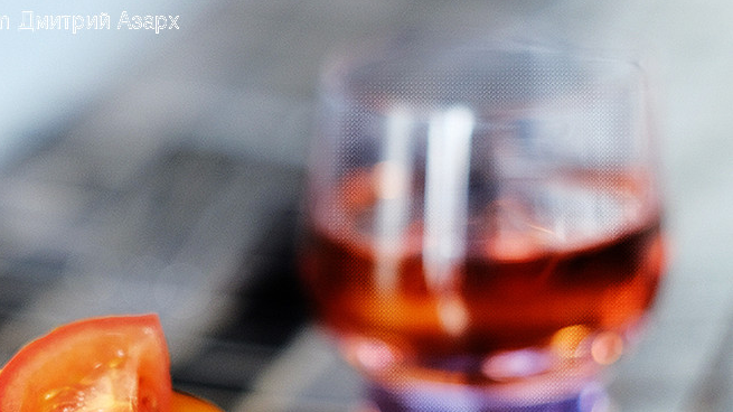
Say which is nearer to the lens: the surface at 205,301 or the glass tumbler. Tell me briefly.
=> The glass tumbler sits closer.
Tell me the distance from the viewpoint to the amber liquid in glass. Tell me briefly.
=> The camera is 0.33 m from the amber liquid in glass.
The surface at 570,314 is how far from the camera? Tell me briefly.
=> About 0.33 m from the camera.
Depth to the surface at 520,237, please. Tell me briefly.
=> 0.33 m from the camera.
